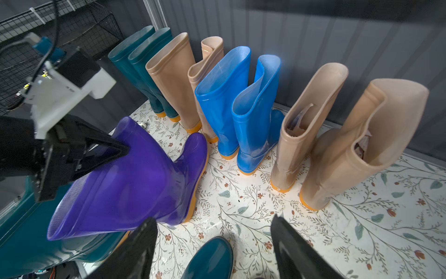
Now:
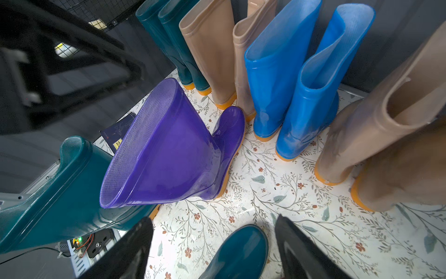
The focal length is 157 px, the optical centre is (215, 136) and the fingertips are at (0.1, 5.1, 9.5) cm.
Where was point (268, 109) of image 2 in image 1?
[224, 132]
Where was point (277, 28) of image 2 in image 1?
[222, 69]
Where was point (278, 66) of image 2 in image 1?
[224, 97]
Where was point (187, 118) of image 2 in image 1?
[142, 149]
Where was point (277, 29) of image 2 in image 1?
[222, 70]
